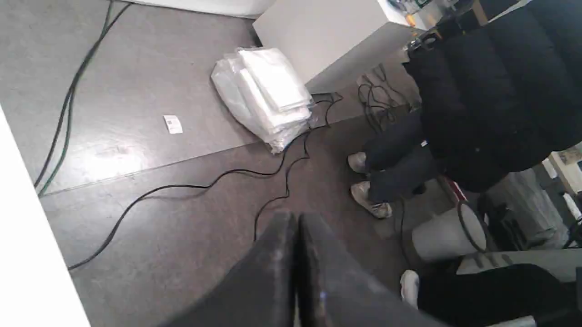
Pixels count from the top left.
Query: does pixel (62, 192) exceed 1.2 meters in distance from the camera
Result: Nope.
Query: I'd like to know how much farther pixel (222, 73) is than pixel (7, 259) from where the camera is. [m]
Result: 0.818
Query: distance camera pixel (104, 161)
[m]
Result: 0.769
Query: Quick one: depth of pixel (185, 116) in m?
Result: 0.961
Query: Based on this photo, what's the distance between pixel (7, 259) and pixel (222, 73) in m?
Result: 0.851
Query: How far off is pixel (340, 25) from whoever took this picture in m?
Result: 0.983
